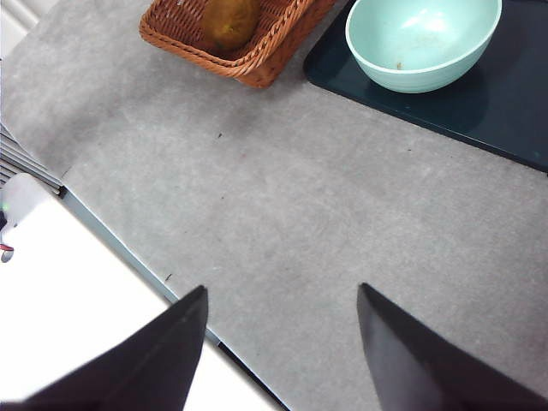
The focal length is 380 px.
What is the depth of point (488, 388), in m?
0.069
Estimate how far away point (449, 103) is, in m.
0.336
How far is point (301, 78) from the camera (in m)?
0.412
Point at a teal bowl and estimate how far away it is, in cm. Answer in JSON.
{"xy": [415, 46], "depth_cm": 36.9}
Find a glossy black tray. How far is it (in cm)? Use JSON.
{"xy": [493, 109], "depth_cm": 32.0}
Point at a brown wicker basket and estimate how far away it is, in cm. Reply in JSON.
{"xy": [169, 26], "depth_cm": 46.8}
